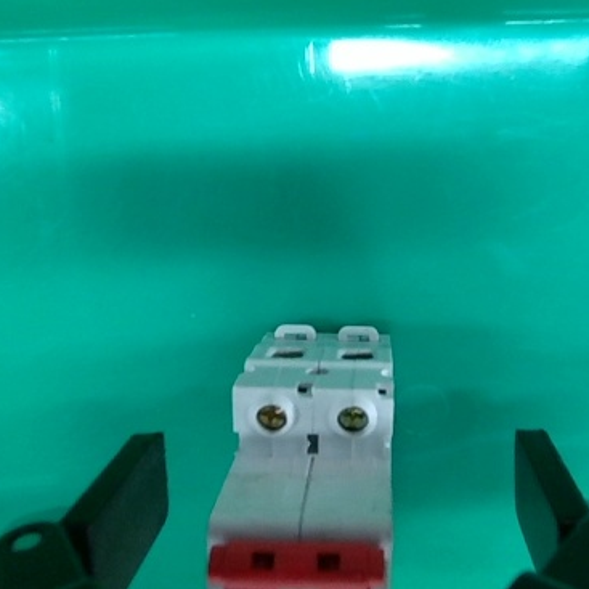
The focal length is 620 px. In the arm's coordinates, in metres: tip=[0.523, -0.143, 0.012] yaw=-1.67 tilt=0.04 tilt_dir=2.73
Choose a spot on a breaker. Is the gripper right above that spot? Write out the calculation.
Breaker: at (308, 475)
Going straight down, the gripper lands at: (340, 445)
Offset right in the image ≈ -0.004 m
Offset up in the image ≈ 0.012 m, after correcting for the viewing angle (in raw pixels, the point is below the landing spot)
Image right, in the arm's axes = (cos(yaw), sin(yaw)) = (cos(-1.67), sin(-1.67)) = (-0.099, -0.995)
Image up, in the arm's axes = (-sin(yaw), cos(yaw)) = (0.995, -0.099)
Move = offset right × image right + offset up × image up = -0.004 × (-0.099, -0.995) + 0.012 × (0.995, -0.099) = (0.012, 0.003) m
Goal = tip + move = (0.523, -0.143) + (0.012, 0.003) = (0.535, -0.140) m
Length of the move = √(0.012² + 0.003²) = 0.012 m
Lined up (within 0.02 m)? 0.012 < 0.02, so yes
